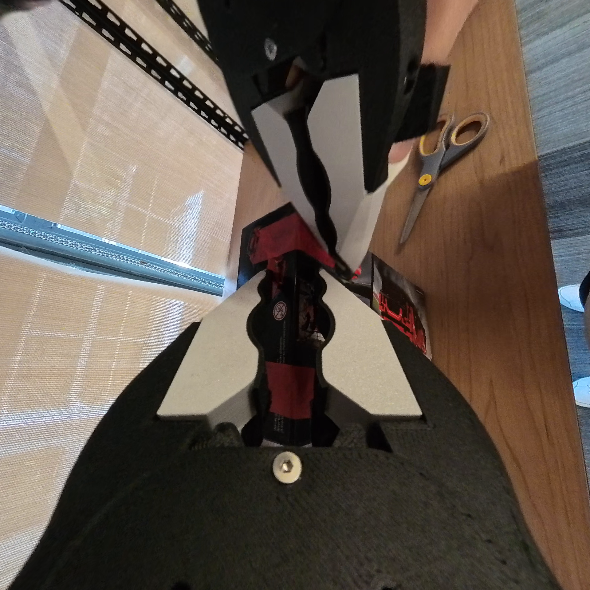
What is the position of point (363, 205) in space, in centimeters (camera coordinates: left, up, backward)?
(-3.0, 3.9, -10.9)

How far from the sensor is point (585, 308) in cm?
33.2

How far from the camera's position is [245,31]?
90mm

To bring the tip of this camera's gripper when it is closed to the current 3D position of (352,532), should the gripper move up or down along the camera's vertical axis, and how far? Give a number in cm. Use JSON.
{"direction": "down", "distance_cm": 5.5}

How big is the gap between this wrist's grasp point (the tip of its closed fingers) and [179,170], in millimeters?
588

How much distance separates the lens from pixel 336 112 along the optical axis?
89 millimetres

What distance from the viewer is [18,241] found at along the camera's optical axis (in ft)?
1.248

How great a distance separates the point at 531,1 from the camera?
1417mm

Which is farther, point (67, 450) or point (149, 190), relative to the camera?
point (149, 190)

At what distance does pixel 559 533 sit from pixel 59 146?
824 millimetres

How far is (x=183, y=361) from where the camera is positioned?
78 mm

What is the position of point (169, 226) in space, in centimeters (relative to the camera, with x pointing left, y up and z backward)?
(28.5, 15.5, -56.2)

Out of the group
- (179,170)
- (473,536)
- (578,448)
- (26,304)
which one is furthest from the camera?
(179,170)

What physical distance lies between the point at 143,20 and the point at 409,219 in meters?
0.715

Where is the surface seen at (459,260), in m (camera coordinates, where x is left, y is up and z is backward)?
(-0.215, 0.046, -0.323)

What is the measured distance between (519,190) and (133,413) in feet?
1.382

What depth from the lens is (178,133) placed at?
1.945 ft

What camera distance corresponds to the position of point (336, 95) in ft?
0.280

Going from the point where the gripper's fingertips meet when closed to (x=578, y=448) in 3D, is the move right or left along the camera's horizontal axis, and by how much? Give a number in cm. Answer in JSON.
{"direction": "right", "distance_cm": 26.3}

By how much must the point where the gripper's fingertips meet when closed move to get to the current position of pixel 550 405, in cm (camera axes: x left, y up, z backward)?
(-25.4, -12.4, -9.3)

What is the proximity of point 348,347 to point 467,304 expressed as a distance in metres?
0.298

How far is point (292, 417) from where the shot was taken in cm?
12.4

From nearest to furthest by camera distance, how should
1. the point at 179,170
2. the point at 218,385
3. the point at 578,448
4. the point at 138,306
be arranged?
the point at 218,385
the point at 578,448
the point at 138,306
the point at 179,170

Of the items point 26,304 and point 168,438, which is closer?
point 168,438

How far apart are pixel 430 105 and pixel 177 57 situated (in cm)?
77.8

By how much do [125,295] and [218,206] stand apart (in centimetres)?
32.4

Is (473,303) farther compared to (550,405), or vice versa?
(473,303)
